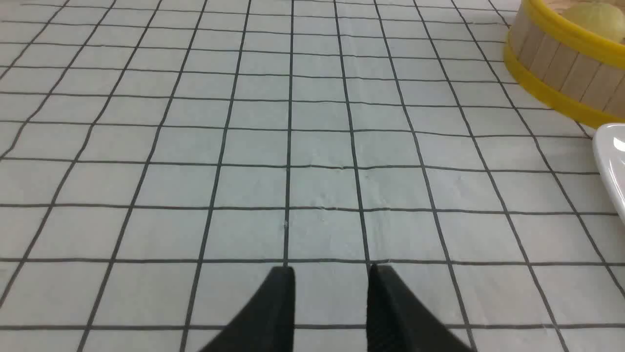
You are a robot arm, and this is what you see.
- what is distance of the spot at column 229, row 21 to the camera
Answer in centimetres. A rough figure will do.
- 46 cm.
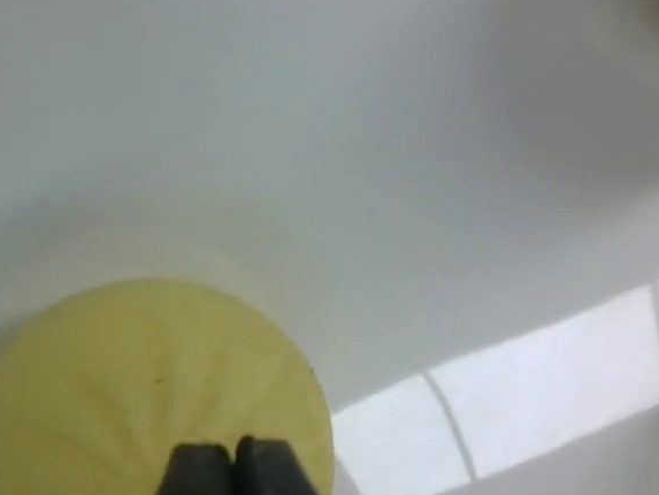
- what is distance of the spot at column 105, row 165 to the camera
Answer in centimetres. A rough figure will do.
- 15 cm.
